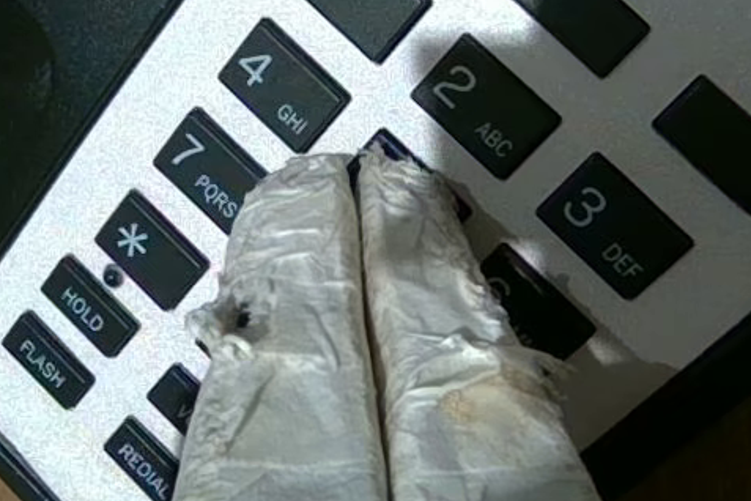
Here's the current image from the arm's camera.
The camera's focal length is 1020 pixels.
length estimate for the keypad @ (473, 95) (cm) = 1.5
